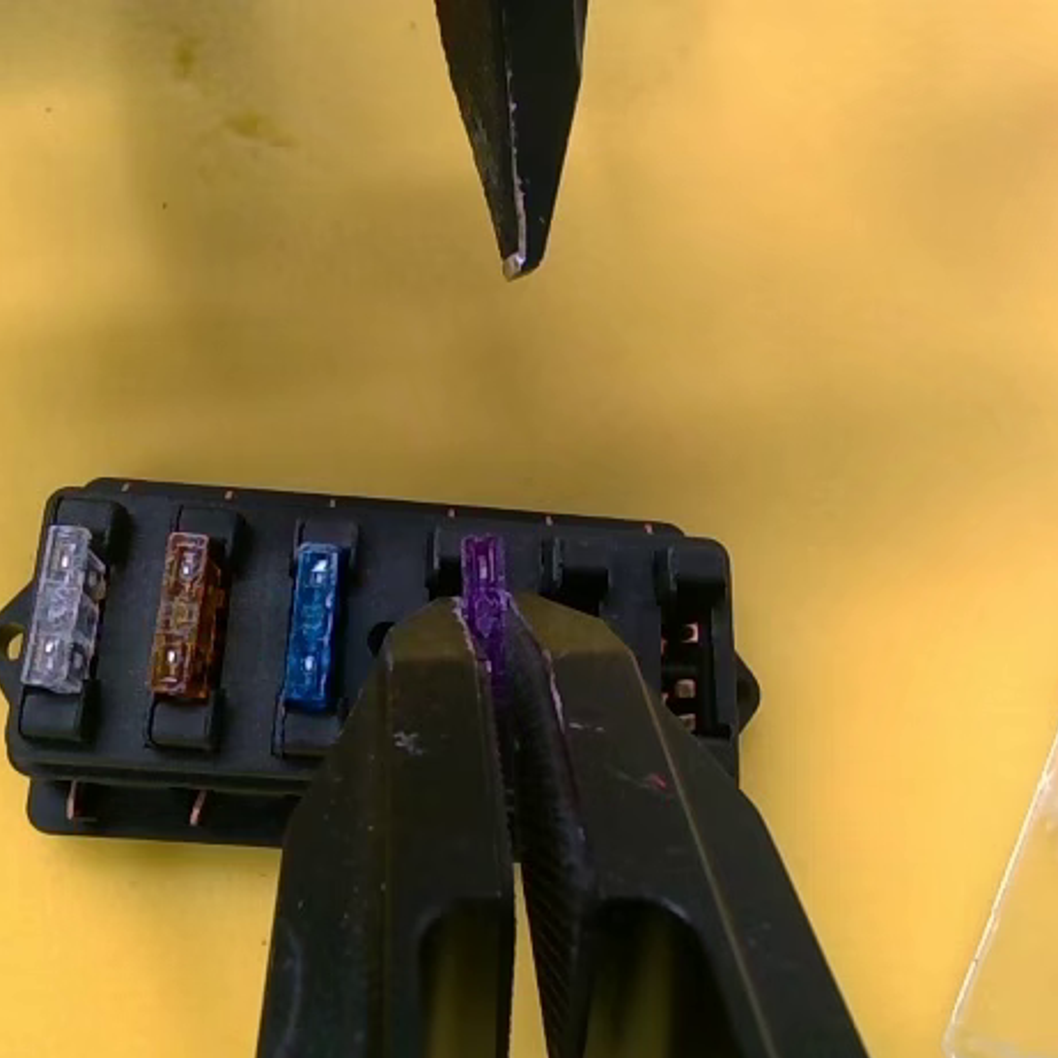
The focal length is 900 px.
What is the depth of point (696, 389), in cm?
15.4
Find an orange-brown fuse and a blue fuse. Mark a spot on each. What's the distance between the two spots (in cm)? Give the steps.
Orange-brown fuse: pixel (187, 616), depth ≈ 11.4 cm
Blue fuse: pixel (317, 627), depth ≈ 11.5 cm
Offset in the image plane ≈ 1.7 cm
Depth offset = 11.5 - 11.4 = 0.1 cm
Total distance = √(offset in the image plane² + depth offset²) = √(1.7² + 0.1²) = 1.7 cm
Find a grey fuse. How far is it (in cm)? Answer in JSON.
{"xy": [65, 607], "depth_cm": 11.3}
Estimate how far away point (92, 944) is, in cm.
12.4
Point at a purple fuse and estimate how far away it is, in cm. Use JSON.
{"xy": [485, 602], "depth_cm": 10.1}
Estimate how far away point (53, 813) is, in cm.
12.1
